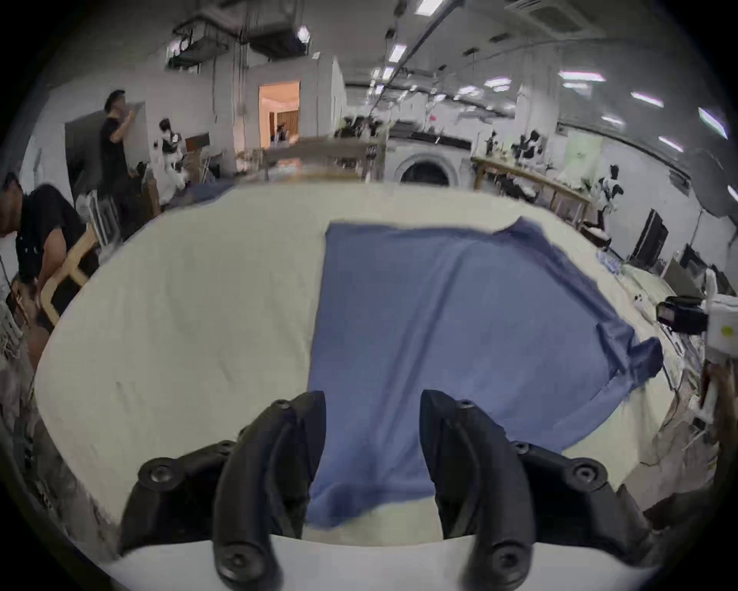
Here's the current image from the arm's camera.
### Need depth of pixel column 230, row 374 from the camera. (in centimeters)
Looks like 19.6 cm.

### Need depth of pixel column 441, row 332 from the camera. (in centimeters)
Looks like 25.5 cm.

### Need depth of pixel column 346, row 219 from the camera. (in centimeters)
Looks like 51.6 cm.

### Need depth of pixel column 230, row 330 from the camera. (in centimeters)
Looks like 23.9 cm.

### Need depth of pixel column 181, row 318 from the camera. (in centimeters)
Looks like 24.2 cm.

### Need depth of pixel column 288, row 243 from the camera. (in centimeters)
Looks like 40.9 cm.

